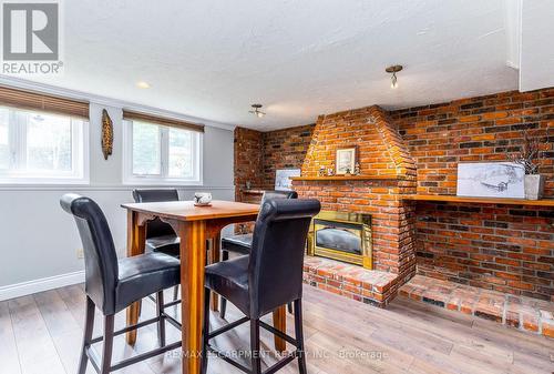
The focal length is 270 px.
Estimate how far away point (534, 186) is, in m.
2.40
